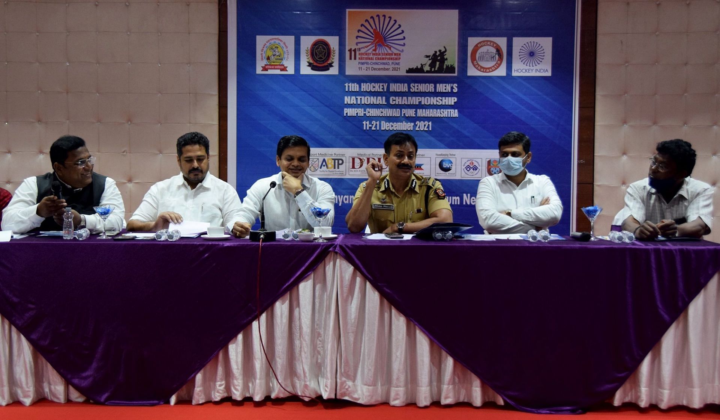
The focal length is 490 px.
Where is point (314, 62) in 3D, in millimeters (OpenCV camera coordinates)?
(-374, -1195, 3982)

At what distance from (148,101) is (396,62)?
2087 mm

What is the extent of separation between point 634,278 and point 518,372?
0.67 meters

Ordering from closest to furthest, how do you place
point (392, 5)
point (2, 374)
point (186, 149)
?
point (2, 374), point (186, 149), point (392, 5)

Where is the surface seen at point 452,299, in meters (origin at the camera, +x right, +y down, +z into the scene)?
(0.42, 0.41, 2.22)

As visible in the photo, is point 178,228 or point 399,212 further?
point 399,212

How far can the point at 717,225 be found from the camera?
4.11 meters

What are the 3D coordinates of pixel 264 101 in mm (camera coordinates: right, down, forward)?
(-789, -894, 4027)

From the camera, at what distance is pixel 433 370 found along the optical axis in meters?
2.26

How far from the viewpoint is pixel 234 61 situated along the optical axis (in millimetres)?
4012

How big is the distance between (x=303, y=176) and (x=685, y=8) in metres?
3.41

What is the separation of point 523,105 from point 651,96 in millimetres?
1057

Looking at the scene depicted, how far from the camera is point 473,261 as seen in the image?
222cm

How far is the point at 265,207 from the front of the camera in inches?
123

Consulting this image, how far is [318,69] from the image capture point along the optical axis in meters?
3.99

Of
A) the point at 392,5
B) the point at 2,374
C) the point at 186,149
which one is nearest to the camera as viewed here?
the point at 2,374

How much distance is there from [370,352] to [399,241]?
1.75 feet

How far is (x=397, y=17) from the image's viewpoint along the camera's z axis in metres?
3.94

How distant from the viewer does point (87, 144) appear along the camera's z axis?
412 cm

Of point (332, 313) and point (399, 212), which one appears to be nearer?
point (332, 313)

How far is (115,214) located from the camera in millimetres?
2967

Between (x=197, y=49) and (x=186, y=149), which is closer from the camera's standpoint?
(x=186, y=149)

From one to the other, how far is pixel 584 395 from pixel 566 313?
1.24 feet
